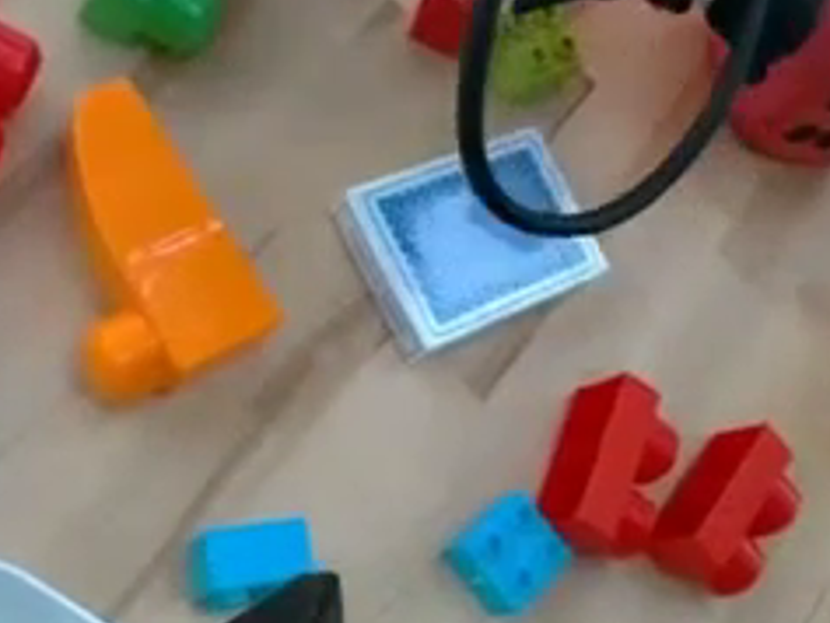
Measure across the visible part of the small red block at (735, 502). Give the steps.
Physical size ≈ 6.8 cm
Edge pixels: (687, 580), (778, 435)
Size in pixels = sqrt((778 - 687)^2 + (580 - 435)^2) = 171 px
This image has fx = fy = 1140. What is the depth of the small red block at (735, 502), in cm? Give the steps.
Distance from the camera = focal length * physical size / size in pixels = 1140 * 6.8 / 171 = 45.3 cm
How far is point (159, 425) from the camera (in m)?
0.375
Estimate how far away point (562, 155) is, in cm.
47.8
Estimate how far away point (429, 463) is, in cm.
41.5
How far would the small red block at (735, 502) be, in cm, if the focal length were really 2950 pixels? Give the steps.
Distance from the camera = focal length * physical size / size in pixels = 2950 * 6.8 / 171 = 117.3 cm
